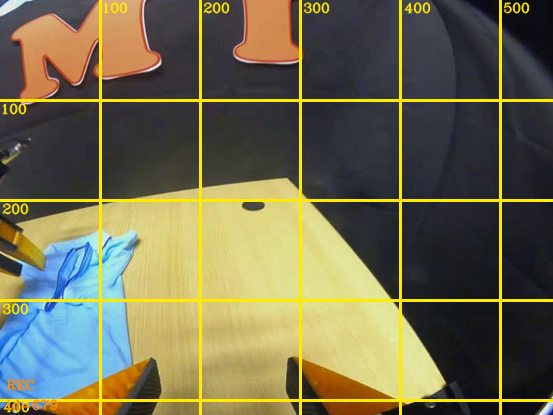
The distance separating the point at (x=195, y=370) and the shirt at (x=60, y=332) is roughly 21.4 centimeters.
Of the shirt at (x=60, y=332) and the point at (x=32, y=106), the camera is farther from the point at (x=32, y=106).
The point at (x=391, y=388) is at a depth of 22.6 centimeters.
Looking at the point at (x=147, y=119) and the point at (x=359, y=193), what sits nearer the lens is the point at (x=147, y=119).
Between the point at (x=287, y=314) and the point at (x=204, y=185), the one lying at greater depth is the point at (x=204, y=185).
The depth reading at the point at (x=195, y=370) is 24.1 centimeters.
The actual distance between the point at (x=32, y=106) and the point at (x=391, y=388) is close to 90.9 centimeters.
